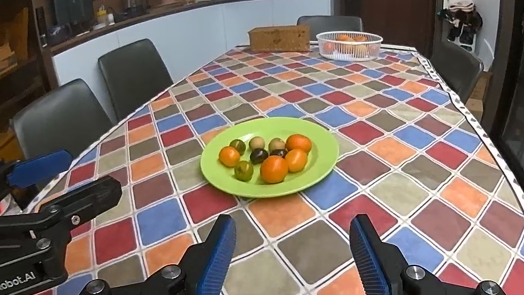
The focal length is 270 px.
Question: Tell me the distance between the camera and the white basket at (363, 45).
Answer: around 0.889 m

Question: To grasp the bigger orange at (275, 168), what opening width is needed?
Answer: around 0.038 m

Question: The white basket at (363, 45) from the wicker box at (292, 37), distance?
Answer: around 0.315 m

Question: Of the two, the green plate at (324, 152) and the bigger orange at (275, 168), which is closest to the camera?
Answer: the bigger orange

